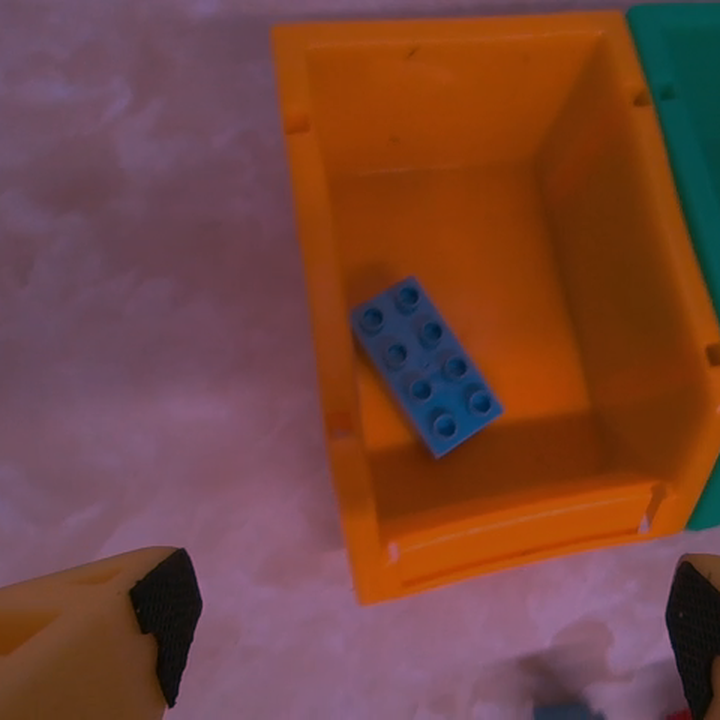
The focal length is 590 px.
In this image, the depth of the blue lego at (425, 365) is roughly 0.22 metres.
